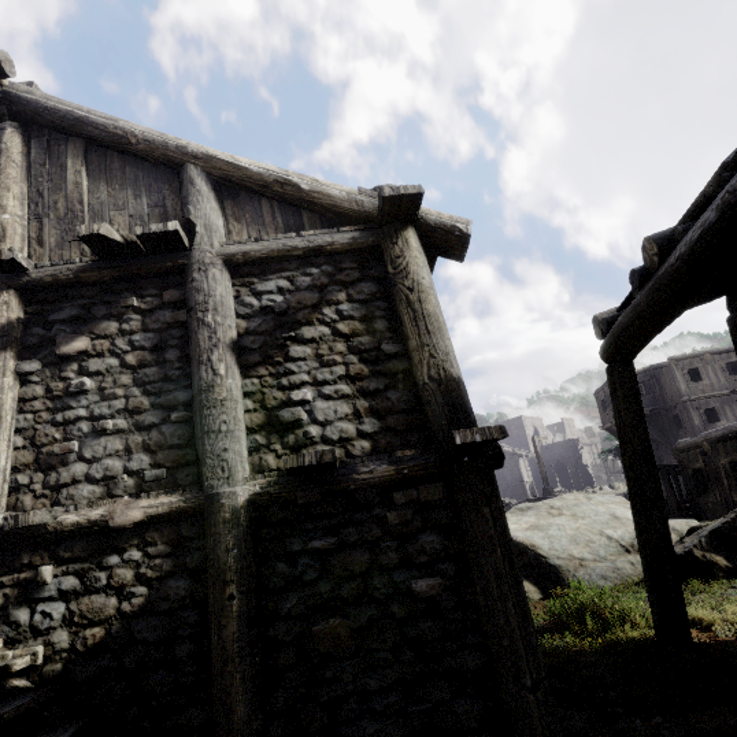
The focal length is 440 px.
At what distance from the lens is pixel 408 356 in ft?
16.3

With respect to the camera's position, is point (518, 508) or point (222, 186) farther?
point (518, 508)

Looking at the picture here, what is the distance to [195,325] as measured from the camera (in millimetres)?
4946

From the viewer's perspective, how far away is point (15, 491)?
435 cm

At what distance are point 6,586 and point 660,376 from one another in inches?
1382

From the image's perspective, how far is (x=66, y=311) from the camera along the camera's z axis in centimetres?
514

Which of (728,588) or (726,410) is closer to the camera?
(728,588)

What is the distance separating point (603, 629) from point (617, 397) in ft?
13.1

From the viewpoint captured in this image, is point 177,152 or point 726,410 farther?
point 726,410

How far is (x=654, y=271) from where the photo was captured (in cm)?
564

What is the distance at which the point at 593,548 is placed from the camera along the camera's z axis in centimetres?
1114

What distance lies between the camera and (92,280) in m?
5.20

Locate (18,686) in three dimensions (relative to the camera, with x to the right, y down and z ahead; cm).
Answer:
(-301, 274, 362)

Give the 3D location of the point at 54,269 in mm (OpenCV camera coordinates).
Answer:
(-3683, -1153, 5171)

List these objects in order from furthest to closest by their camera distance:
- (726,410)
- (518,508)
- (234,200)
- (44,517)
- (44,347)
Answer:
(726,410) → (518,508) → (234,200) → (44,347) → (44,517)

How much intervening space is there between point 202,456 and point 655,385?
33974 mm

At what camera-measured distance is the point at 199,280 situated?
5.13 m

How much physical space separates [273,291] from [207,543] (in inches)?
113

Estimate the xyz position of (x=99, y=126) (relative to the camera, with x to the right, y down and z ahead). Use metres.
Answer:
(-3.56, -3.18, 5.93)

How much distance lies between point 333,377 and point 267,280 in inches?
59.5

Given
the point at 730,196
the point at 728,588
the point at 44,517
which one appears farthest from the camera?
the point at 728,588

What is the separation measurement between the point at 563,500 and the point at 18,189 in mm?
14864

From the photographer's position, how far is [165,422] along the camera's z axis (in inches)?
183
